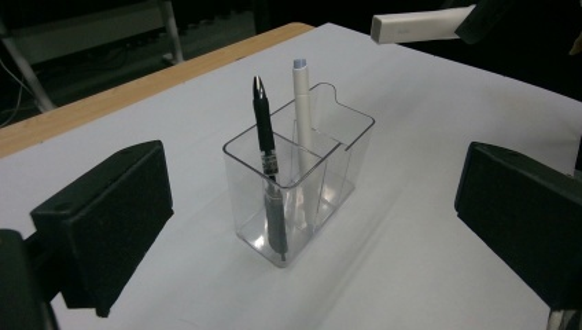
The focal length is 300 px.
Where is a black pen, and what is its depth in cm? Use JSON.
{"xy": [273, 198], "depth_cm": 19.3}
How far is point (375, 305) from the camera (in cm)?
23.2
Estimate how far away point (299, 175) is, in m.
0.238
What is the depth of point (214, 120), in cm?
39.8
